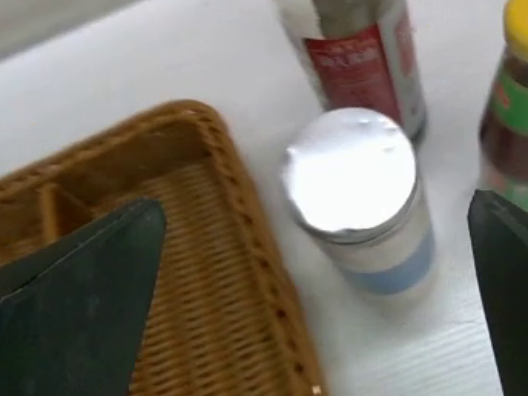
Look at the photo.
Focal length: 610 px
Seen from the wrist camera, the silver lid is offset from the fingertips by 0.012 m to the right.
